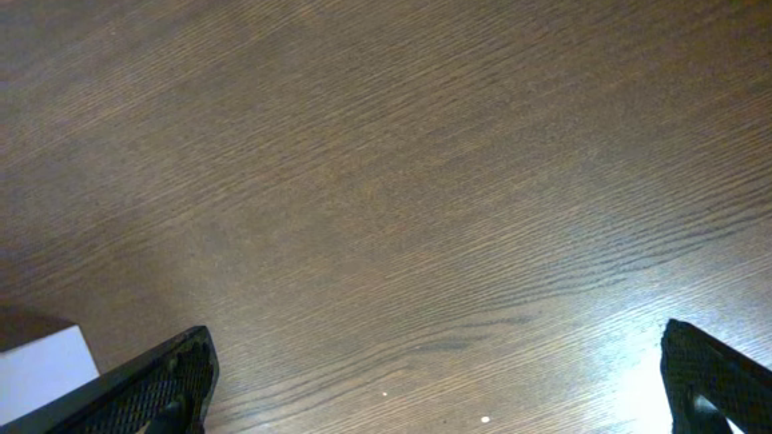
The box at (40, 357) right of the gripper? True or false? false
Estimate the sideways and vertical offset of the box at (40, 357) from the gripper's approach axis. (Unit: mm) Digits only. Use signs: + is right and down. -279, 167
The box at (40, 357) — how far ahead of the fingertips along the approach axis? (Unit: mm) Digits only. 160
